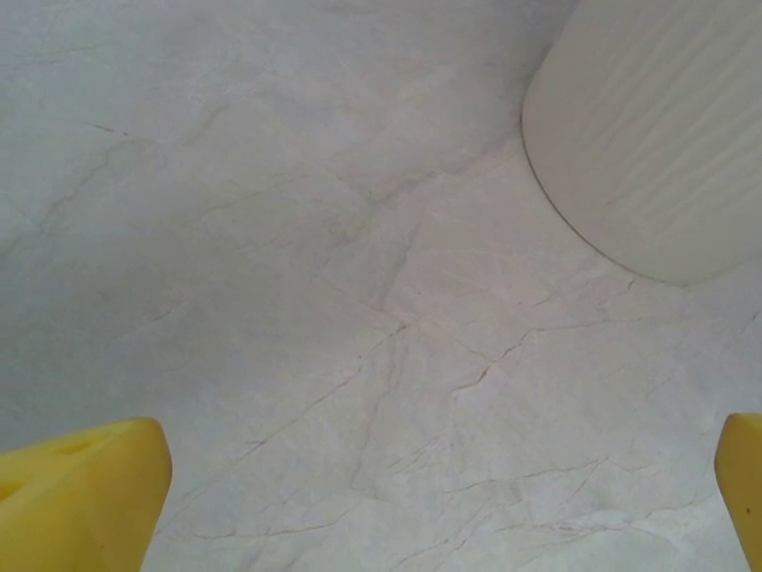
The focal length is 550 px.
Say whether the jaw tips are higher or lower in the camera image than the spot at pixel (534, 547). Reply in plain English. The jaw tips are higher in the camera image.
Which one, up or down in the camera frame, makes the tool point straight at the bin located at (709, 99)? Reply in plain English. Up in the wrist-cam view.
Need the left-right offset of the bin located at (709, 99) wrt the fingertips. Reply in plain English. About 13.7 cm right.
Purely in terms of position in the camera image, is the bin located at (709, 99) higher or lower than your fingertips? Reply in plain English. The bin located at (709, 99) is higher in the camera image.
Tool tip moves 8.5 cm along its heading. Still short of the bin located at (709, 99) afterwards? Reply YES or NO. YES
